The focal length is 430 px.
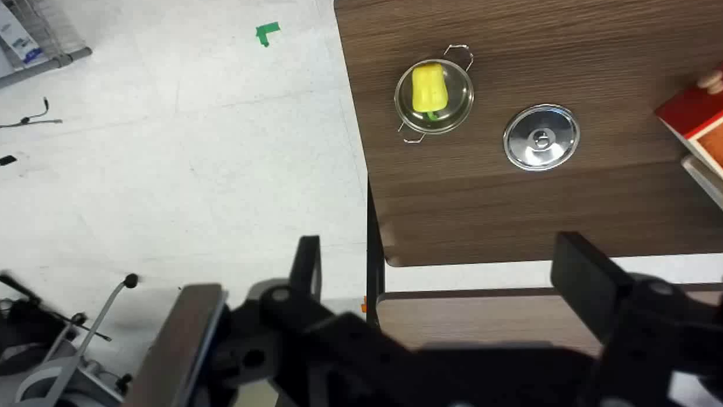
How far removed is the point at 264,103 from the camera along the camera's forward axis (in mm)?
1438

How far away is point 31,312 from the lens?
7.244 feet

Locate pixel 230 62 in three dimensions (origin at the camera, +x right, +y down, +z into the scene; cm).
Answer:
(-41.8, -45.2, 137.6)

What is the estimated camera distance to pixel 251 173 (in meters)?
1.603

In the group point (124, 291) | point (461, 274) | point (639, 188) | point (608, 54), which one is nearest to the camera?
point (608, 54)

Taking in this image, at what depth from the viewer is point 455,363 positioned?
0.091 m

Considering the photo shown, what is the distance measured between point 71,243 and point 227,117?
107.9 cm

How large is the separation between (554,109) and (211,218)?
1.484 meters

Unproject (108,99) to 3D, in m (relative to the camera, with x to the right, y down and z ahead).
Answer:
(-0.889, -0.365, 1.518)

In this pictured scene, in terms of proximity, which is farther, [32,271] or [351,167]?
[32,271]

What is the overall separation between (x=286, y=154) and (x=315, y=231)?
1.151 ft

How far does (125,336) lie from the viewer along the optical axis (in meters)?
2.300

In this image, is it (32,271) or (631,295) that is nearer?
(631,295)

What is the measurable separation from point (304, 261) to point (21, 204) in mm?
2260

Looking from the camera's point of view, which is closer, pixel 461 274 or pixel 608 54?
pixel 608 54

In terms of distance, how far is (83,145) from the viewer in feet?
5.401

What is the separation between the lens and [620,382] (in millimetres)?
74

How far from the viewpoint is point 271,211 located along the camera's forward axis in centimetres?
168.5

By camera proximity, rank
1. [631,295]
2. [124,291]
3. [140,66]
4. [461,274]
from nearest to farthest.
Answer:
[631,295] → [140,66] → [461,274] → [124,291]

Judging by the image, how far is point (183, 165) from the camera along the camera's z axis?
162.7 cm

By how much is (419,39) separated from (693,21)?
308 mm

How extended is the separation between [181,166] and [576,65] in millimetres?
1452

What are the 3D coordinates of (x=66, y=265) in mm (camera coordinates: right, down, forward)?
(-1398, 293, 2050)
